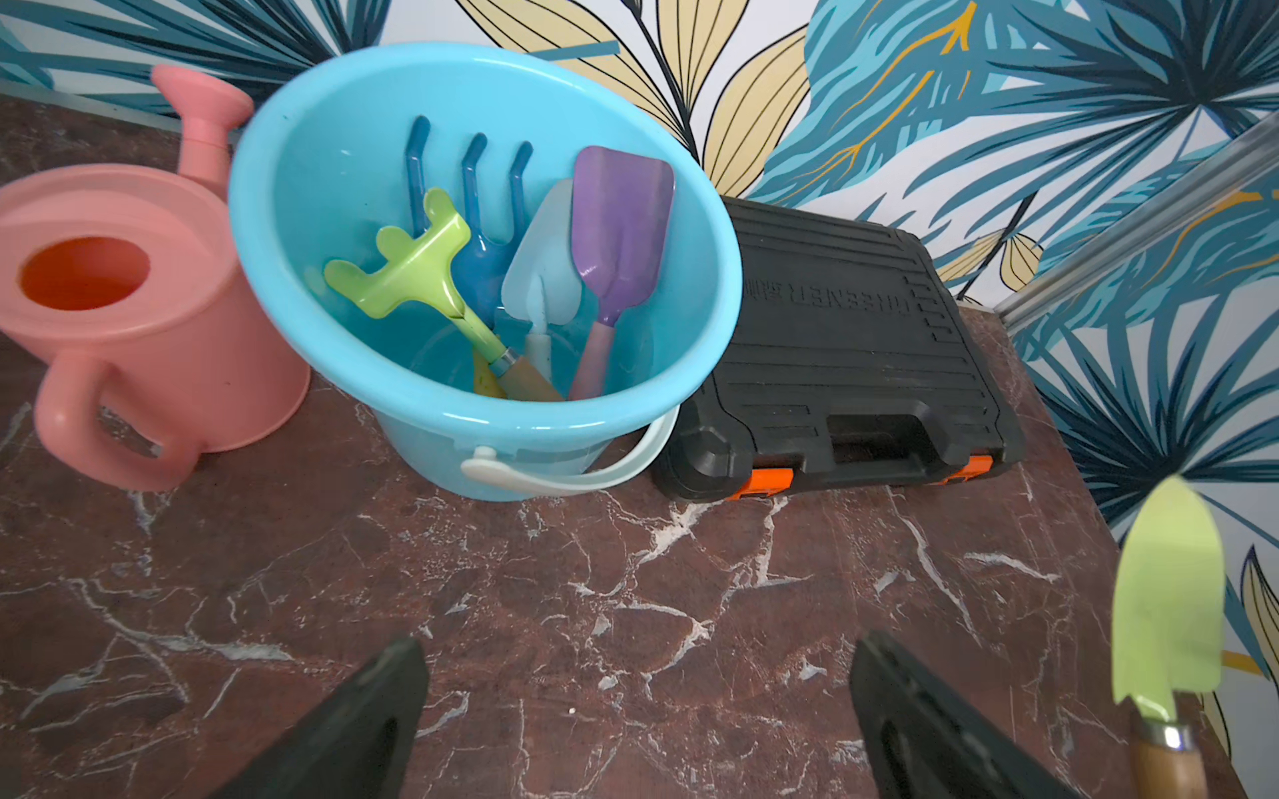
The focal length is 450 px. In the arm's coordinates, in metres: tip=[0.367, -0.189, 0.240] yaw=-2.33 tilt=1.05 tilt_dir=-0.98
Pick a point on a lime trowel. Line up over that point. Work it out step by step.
Lime trowel: at (1152, 644)
Going straight down, the gripper lands at: (507, 674)
Offset right in the picture ≈ 0.269 m
Offset up in the picture ≈ 0.009 m
Picture right, in the arm's axes = (cos(yaw), sin(yaw)) = (cos(-2.33), sin(-2.33)) = (-0.688, -0.725)
Picture up, in the arm's axes = (-sin(yaw), cos(yaw)) = (0.725, -0.688)
Move = offset right × picture right + offset up × picture up = 0.269 × (-0.688, -0.725) + 0.009 × (0.725, -0.688) = (-0.179, -0.201) m
Target = tip + move = (0.367, -0.189) + (-0.179, -0.201) = (0.188, -0.390) m
Distance to move = √((-0.179)² + (-0.201)²) = 0.269 m
Lined up before moving (within 0.02 m)? 0.269 ≥ 0.02, so no
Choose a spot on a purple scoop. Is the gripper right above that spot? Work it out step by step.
Purple scoop: at (623, 187)
Going straight down, the gripper lands at: (507, 674)
Offset right in the picture ≈ 0.016 m
Offset up in the picture ≈ 0.244 m
Picture right, in the arm's axes = (cos(yaw), sin(yaw)) = (cos(-2.33), sin(-2.33)) = (-0.688, -0.725)
Picture up, in the arm's axes = (-sin(yaw), cos(yaw)) = (0.725, -0.688)
Move = offset right × picture right + offset up × picture up = 0.016 × (-0.688, -0.725) + 0.244 × (0.725, -0.688) = (0.166, -0.179) m
Target = tip + move = (0.367, -0.189) + (0.166, -0.179) = (0.533, -0.368) m
Distance to move = √(0.166² + (-0.179)²) = 0.244 m
Lined up (within 0.02 m)? 0.244 ≥ 0.02, so no
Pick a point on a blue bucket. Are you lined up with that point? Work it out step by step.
Blue bucket: at (317, 176)
Going straight down, the gripper lands at: (507, 674)
Offset right in the picture ≈ -0.129 m
Offset up in the picture ≈ 0.177 m
Picture right, in the arm's axes = (cos(yaw), sin(yaw)) = (cos(-2.33), sin(-2.33)) = (-0.688, -0.725)
Picture up, in the arm's axes = (-sin(yaw), cos(yaw)) = (0.725, -0.688)
Move = offset right × picture right + offset up × picture up = -0.129 × (-0.688, -0.725) + 0.177 × (0.725, -0.688) = (0.217, -0.028) m
Target = tip + move = (0.367, -0.189) + (0.217, -0.028) = (0.584, -0.217) m
Distance to move = √(0.217² + (-0.028)²) = 0.219 m
Lined up (within 0.02 m)? 0.219 ≥ 0.02, so no
